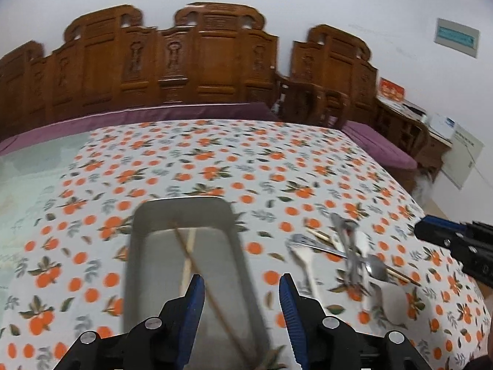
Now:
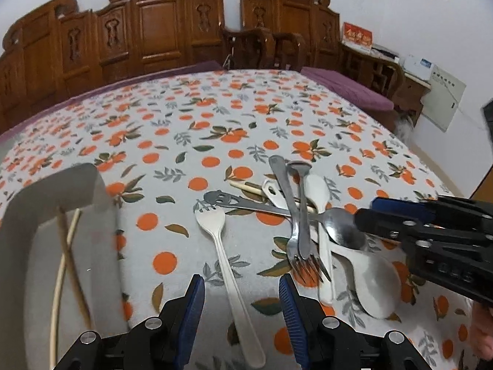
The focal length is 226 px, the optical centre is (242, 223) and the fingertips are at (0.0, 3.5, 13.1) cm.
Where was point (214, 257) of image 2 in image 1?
[303, 277]
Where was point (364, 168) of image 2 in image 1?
[391, 228]
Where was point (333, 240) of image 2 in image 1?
[370, 275]
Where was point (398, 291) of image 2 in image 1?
[406, 310]
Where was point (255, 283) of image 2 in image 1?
[326, 295]
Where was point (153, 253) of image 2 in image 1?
[262, 270]
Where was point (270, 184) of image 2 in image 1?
[335, 234]
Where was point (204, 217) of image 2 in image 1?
[299, 250]
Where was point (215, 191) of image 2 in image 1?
[299, 234]
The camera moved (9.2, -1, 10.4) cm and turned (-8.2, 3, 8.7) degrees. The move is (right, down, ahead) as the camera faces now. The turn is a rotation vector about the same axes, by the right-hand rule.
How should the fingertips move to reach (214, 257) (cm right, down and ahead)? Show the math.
Match in image 1: (303, 277)
Lens distortion: small
Without the rotation = (303, 277) rotated by (8.2, -3, -8.7) degrees = (294, 235)
Shift in x = 294 - 214 = 80 px
Pixels from centre = 294 - 242 = 52 px
Depth = (focal length * move right - pixels from centre * move ahead) / shift = (226 * 9.2 - 52 * 10.4) / 80 = (2079.2 - 540.8) / 80 = 1538.4 / 80 = 19.2 cm
Right of the camera = (x - centre x) * depth / focal length = (214 - 242) * 19.2 / 226 = -2.4 cm
Down from the camera = (y - centre y) * depth / focal length = (257 - 223) * 19.2 / 226 = 2.9 cm
Offset = (right, down, depth) - fingertips = (-2.4, 2.9, 19.2) - (0.0, 3.5, 13.1) = (-2.4, -0.6, 6.1) cm
Would the fingertips close on that exact spot? no
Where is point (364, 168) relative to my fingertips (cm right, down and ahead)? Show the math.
Match in image 1: (391, 228)
Lens distortion: too large to triangulate
Depth ~ 28.0 cm
Right of the camera ~ 17.3 cm
Down from the camera ~ -7.9 cm
Offset = (right, down, depth) - fingertips = (17.3, -7.9, 28.0) - (0.0, 3.5, 13.1) = (17.3, -11.4, 14.9) cm
Would the fingertips close on that exact spot? no
